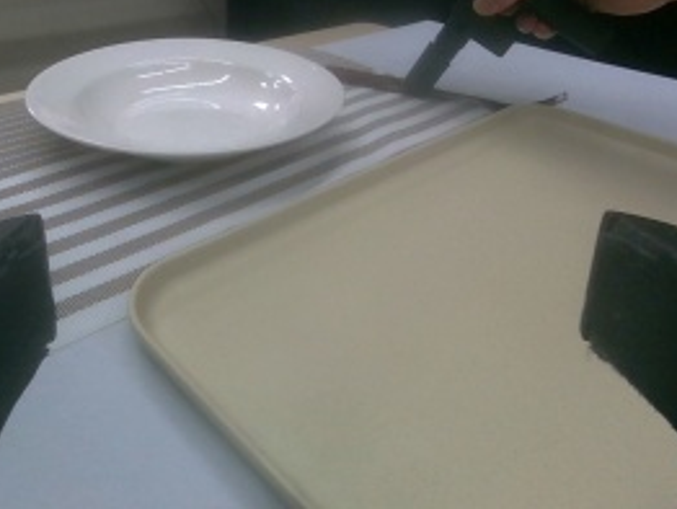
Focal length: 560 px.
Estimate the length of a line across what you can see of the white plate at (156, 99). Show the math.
Actual span ≈ 20.6 cm
Opposite edges: (27, 99), (342, 99)
Span in the image = 342 - 27 = 315 px
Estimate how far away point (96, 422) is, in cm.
19.5
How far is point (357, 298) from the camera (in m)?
0.252
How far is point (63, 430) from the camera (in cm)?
19.2
